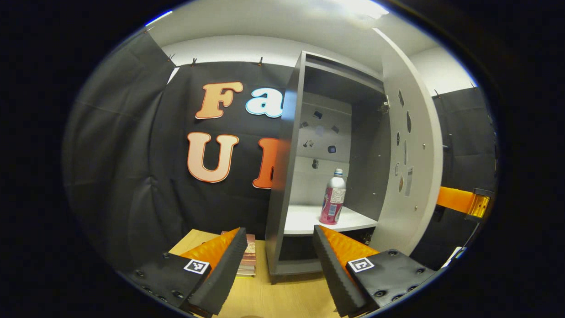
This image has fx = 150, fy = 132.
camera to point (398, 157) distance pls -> Approximately 363mm.
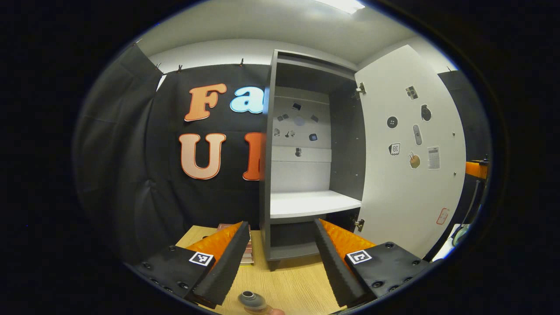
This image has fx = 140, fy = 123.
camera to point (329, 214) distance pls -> Approximately 632mm.
